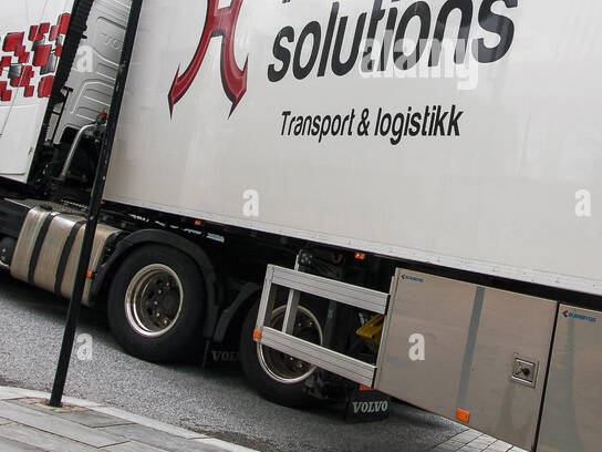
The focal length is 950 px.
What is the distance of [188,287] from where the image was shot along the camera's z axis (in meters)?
7.43

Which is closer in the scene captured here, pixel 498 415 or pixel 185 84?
pixel 498 415

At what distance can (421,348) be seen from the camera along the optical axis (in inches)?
197

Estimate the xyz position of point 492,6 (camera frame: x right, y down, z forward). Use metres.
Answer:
(0.96, -1.10, 4.59)

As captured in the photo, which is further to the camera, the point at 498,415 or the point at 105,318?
the point at 105,318

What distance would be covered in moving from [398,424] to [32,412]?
122 inches

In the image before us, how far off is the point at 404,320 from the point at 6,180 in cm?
563

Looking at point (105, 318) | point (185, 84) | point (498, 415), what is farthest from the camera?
point (105, 318)

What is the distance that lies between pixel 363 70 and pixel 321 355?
1784 millimetres

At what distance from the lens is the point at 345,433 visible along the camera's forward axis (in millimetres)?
6850

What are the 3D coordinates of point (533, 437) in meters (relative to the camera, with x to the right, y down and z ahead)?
(1.03, 0.92, 4.20)

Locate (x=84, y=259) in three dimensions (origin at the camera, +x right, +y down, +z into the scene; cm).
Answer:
(-129, 19, 599)

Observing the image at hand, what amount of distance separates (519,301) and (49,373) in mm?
3779

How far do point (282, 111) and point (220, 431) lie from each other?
2.04m

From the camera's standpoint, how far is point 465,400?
465cm

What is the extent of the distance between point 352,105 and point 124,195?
125 inches

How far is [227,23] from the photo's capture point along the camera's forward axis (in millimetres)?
6988

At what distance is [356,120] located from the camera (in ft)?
17.8

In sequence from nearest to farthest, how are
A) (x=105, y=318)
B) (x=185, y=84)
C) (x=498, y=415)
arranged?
1. (x=498, y=415)
2. (x=185, y=84)
3. (x=105, y=318)

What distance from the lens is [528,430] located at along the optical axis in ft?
13.9

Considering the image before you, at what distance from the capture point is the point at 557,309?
13.7 ft

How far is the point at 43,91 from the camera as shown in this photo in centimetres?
892
